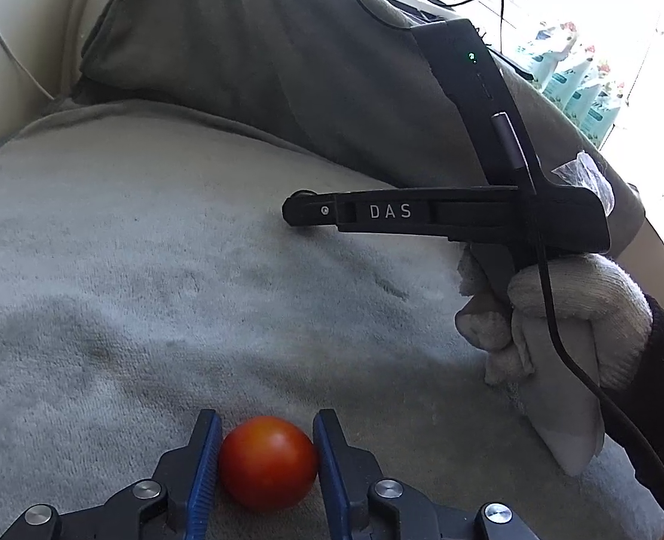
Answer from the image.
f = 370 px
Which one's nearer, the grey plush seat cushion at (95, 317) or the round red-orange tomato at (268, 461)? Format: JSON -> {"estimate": "round red-orange tomato"}
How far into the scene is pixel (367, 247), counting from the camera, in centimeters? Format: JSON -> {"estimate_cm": 26.9}
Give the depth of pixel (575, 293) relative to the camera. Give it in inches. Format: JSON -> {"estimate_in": 4.9}
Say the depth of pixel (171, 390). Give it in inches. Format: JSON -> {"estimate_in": 4.7}
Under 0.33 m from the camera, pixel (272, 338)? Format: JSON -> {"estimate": true}
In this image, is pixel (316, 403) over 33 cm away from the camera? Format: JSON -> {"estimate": false}
